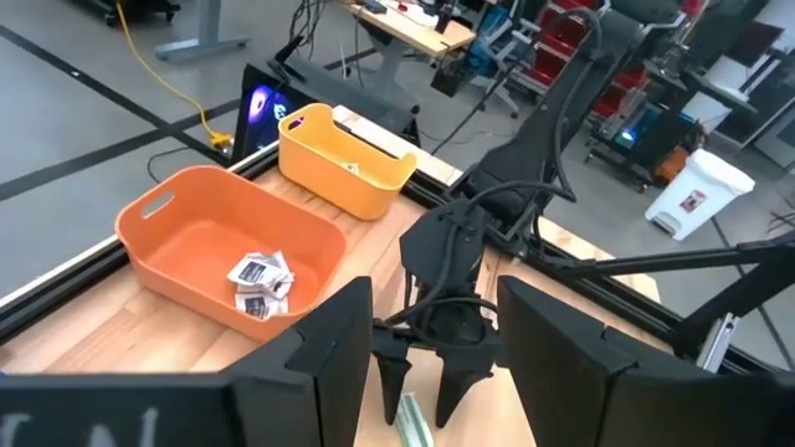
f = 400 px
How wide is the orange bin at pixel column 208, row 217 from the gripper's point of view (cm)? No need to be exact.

21 centimeters

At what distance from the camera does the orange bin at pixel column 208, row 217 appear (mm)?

485 millimeters

